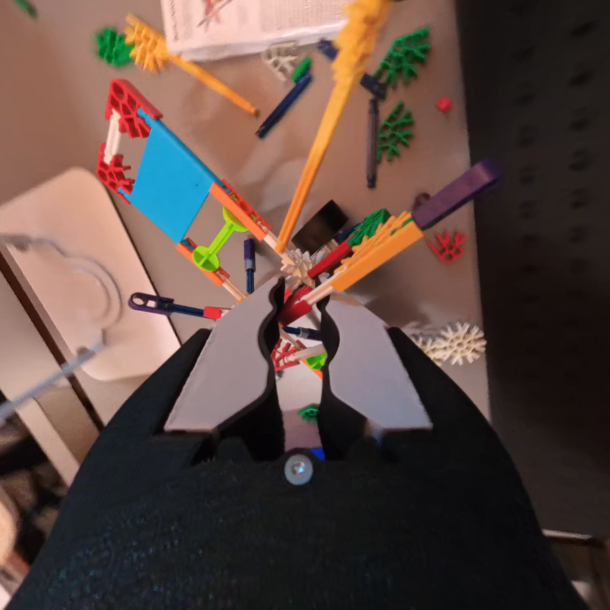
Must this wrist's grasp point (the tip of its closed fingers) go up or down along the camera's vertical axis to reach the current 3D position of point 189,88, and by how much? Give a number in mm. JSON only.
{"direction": "up", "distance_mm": 155}

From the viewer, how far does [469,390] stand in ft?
0.773

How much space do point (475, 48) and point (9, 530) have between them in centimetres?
43.4

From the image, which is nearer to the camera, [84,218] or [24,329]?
[84,218]

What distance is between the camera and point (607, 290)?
166 mm

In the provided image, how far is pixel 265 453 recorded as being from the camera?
0.284 m

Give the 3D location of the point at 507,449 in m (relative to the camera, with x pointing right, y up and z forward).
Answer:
(0.180, -0.128, 0.227)

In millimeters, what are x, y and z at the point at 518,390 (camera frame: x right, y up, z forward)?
(172, -69, 206)

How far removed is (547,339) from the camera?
0.186 meters

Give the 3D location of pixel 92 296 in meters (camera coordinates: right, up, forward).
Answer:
(-0.235, 0.010, 0.284)

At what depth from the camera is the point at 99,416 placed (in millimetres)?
378

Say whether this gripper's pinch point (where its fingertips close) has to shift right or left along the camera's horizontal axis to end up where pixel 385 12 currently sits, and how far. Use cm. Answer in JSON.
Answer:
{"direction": "right", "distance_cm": 2.4}

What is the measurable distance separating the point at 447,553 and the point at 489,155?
0.205 m

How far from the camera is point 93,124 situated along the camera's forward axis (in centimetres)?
22.9

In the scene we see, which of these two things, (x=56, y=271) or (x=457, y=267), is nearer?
(x=457, y=267)

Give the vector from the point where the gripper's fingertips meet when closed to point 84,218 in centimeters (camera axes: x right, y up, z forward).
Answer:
(-22.4, 7.2, 10.9)

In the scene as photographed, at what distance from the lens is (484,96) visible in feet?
0.506

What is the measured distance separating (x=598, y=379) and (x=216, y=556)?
270 mm

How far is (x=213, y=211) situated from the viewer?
23.2cm

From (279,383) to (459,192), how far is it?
0.828ft

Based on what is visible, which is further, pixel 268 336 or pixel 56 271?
pixel 56 271

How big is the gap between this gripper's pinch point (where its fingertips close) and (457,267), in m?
0.132

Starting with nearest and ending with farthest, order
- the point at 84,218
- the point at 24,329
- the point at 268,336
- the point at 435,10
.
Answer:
the point at 268,336
the point at 435,10
the point at 84,218
the point at 24,329

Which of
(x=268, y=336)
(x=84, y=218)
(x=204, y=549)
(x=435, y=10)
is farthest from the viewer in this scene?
(x=84, y=218)

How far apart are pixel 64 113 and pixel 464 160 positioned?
0.339m

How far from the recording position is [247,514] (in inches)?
1.77

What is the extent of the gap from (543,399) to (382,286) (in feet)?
0.502
